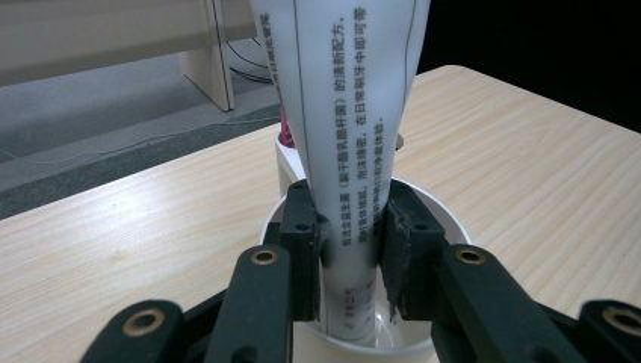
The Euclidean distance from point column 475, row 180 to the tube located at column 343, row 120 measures 265 millimeters.
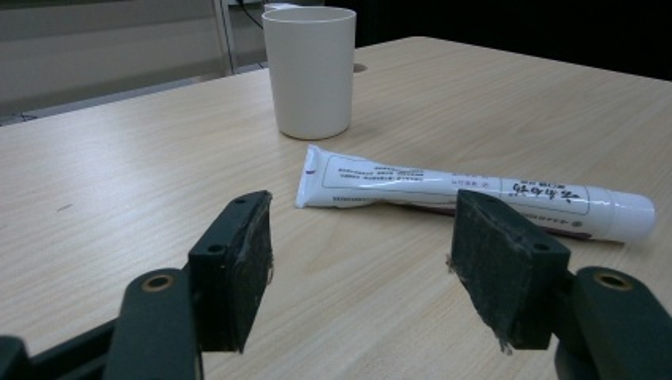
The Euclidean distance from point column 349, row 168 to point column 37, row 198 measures 217 millimeters.
